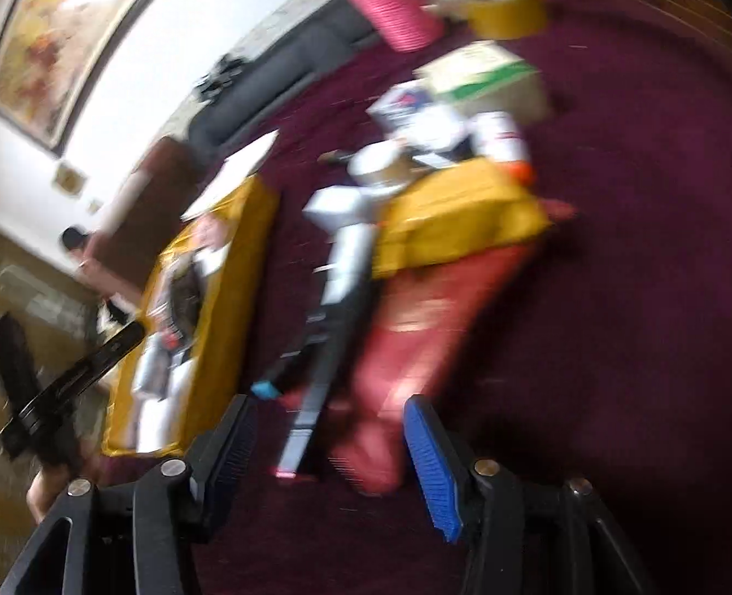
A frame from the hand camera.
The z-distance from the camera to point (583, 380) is 11.9 centimeters.
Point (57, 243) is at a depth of 206.6 centimeters.
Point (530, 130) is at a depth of 20.2 centimeters.
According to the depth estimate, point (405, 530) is 12.7 centimeters from the camera.
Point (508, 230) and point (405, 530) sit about 14.4 centimeters from each other.
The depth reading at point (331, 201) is 23.0 centimeters.
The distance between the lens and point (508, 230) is 14.2 centimeters.
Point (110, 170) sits 165.3 centimeters from the camera.
